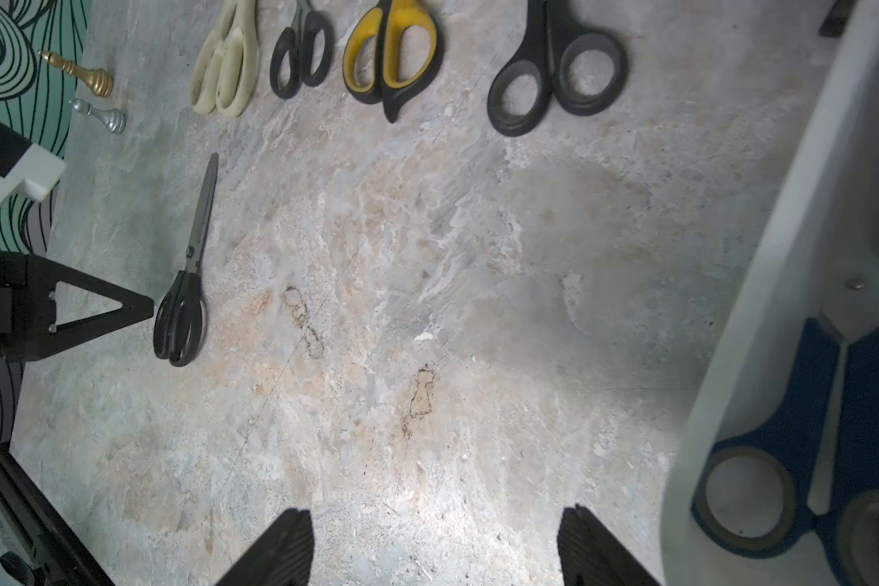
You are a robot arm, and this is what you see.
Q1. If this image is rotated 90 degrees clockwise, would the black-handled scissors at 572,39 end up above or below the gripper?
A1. below

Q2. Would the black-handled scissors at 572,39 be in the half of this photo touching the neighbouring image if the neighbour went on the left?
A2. no

